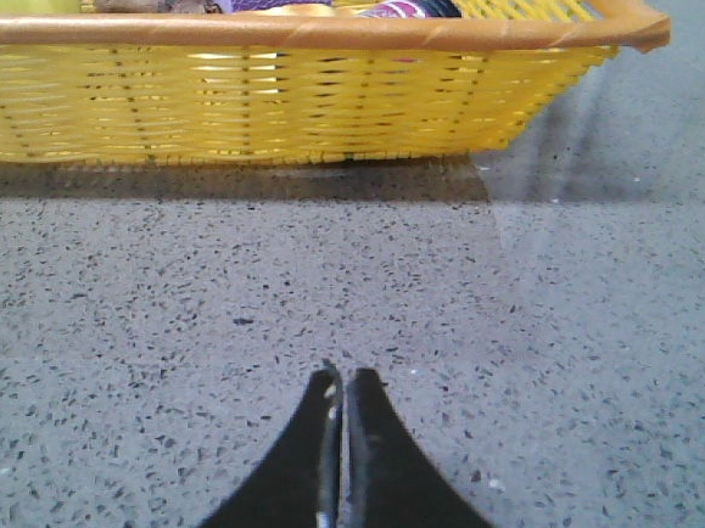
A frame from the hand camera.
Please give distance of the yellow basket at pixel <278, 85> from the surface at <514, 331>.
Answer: 11.6 cm.
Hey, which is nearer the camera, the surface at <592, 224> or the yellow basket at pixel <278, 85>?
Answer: The yellow basket at pixel <278, 85>.
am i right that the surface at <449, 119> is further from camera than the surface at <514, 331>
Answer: Yep.
